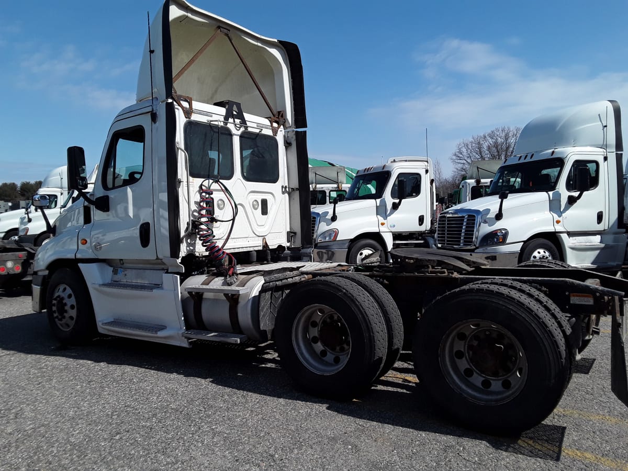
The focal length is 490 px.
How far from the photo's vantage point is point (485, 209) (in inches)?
362

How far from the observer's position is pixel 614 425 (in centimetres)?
378

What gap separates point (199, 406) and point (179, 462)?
0.97m

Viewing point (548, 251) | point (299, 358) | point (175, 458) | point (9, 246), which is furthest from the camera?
point (9, 246)

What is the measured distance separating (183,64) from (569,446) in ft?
19.3

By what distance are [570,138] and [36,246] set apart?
13.0 m

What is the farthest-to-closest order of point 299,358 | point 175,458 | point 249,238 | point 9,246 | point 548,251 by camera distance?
point 9,246
point 548,251
point 249,238
point 299,358
point 175,458

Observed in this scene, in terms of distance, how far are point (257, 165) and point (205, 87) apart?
141cm

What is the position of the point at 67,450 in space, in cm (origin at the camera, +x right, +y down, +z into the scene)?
(-183, 160, 365)

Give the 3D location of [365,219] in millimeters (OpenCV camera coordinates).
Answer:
(1187, -380, 11352)

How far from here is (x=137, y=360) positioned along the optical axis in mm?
5973

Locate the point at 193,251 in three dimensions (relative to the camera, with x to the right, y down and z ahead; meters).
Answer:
(-1.39, 0.19, 5.71)

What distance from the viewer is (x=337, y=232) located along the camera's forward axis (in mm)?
10938

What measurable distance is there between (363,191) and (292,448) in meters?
9.17

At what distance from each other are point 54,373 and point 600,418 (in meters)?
5.40

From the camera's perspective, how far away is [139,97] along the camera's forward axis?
20.0 ft

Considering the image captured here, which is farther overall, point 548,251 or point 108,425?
point 548,251

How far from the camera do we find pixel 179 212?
18.1 feet

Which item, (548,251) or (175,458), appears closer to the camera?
(175,458)

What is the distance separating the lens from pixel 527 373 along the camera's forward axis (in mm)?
3469

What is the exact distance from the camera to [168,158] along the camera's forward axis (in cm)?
551

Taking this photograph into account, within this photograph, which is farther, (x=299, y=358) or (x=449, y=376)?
(x=299, y=358)

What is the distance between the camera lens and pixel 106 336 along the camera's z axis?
7215mm
